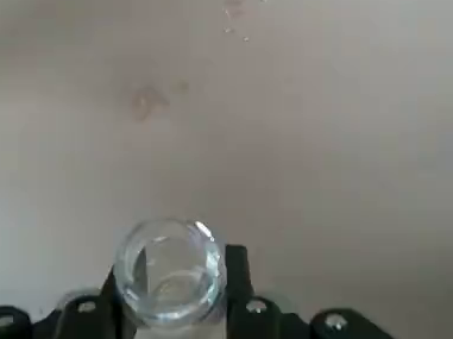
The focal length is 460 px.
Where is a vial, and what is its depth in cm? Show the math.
Position in the image: (177, 252)
Edge pixels: (114, 274), (225, 274)
Size in the image = 225 − 114 = 111 px
Physical size ≈ 3.0 cm
Depth = focal length × physical size ÷ size in the image = 460 × 3.0 ÷ 111 = 12.4 cm
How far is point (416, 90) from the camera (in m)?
0.32
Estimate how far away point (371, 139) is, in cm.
32.3
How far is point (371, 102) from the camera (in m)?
0.33
